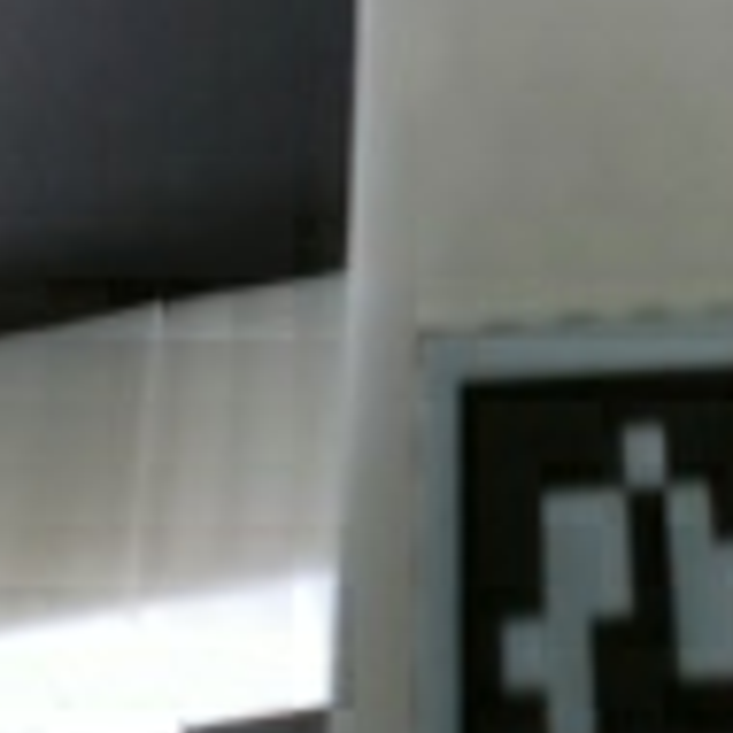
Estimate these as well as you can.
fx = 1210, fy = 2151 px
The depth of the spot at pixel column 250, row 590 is one hundred seventy-one millimetres.
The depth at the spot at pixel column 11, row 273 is one hundred ninety-one millimetres.
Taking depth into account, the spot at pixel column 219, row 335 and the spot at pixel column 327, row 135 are twenty-six millimetres apart.
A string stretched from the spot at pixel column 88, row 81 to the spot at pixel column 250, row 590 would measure forty-four millimetres.
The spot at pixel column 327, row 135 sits one hundred seventy-three millimetres from the camera.
